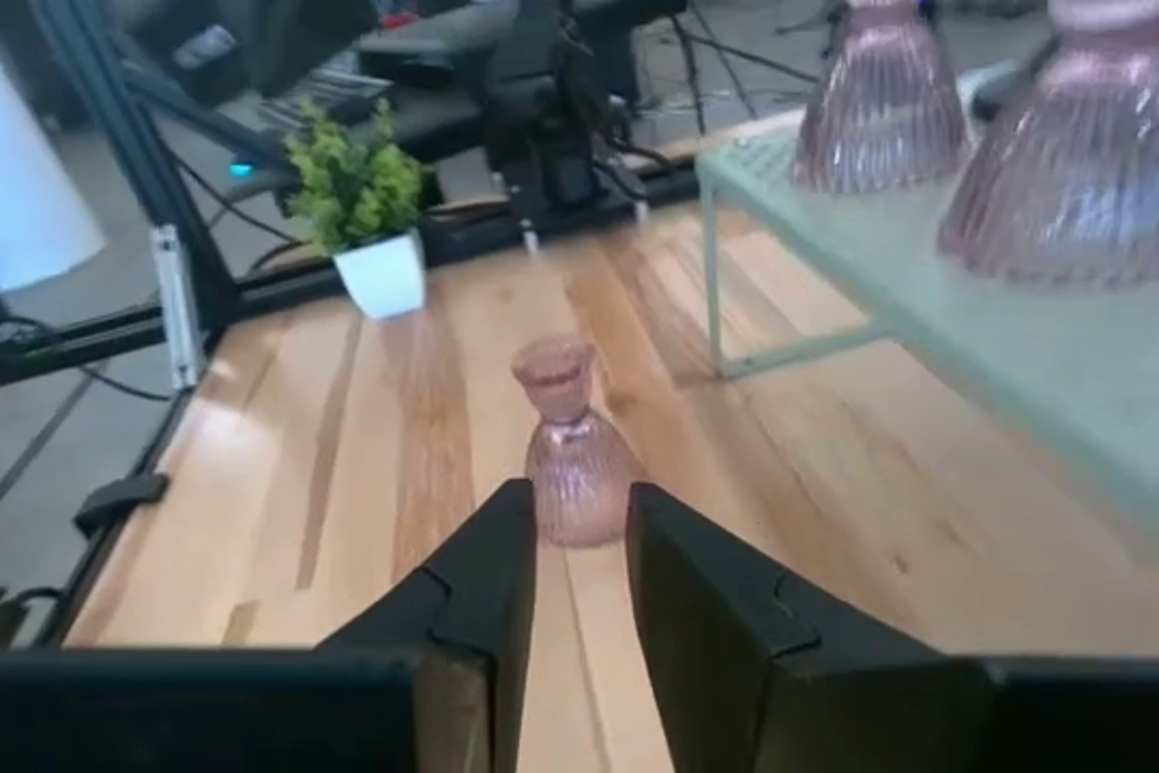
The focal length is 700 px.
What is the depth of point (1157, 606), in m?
0.252
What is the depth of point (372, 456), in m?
0.442
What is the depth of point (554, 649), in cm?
29.7
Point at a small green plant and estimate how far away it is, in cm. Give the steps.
Location: (359, 174)
Opposite edges: (304, 180), (424, 172)
Size in the image = sqrt((424 - 304)^2 + (180 - 172)^2) = 120 px
True size: about 9.2 cm
Distance = focal length * true size / size in the image = 700 * 9.2 / 120 = 53.7 cm
